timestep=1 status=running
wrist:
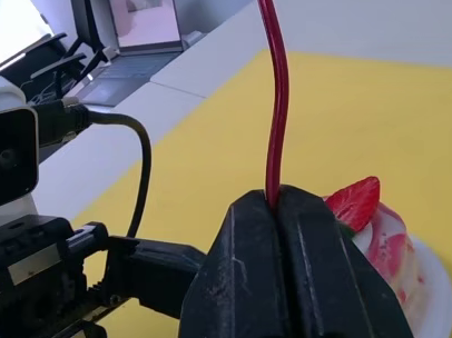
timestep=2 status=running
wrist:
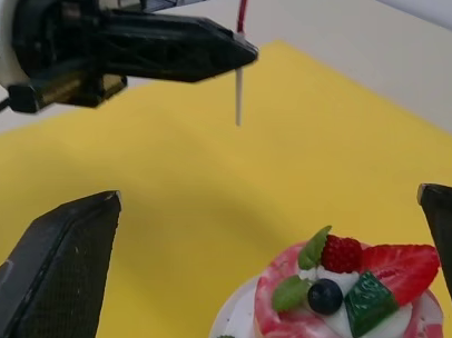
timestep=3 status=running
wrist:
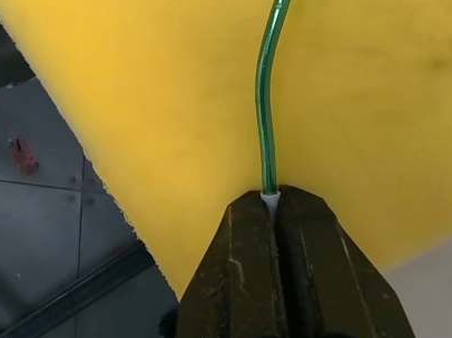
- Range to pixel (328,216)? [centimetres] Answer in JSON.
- {"value_cm": 8.5}
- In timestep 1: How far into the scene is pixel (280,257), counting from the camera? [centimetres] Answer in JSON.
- {"value_cm": 7.0}
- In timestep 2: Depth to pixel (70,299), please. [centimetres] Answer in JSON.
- {"value_cm": 7.3}
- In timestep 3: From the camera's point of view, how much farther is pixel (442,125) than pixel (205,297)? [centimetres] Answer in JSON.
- {"value_cm": 2.7}
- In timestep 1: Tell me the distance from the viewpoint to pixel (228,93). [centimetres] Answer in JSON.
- {"value_cm": 57.2}
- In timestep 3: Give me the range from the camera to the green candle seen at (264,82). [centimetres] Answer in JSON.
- {"value_cm": 9.2}
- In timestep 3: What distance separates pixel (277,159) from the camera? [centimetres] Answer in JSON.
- {"value_cm": 9.6}
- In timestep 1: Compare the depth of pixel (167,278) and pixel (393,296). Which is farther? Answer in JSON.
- {"value": "pixel (167,278)"}
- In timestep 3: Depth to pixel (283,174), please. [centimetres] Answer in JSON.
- {"value_cm": 9.6}
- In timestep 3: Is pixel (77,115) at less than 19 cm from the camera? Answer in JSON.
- {"value": true}
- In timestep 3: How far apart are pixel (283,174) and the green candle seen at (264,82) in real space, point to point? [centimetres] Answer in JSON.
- {"value_cm": 2.0}
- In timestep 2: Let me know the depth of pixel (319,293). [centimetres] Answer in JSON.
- {"value_cm": 17.3}
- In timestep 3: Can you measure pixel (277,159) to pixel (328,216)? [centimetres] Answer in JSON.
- {"value_cm": 1.8}
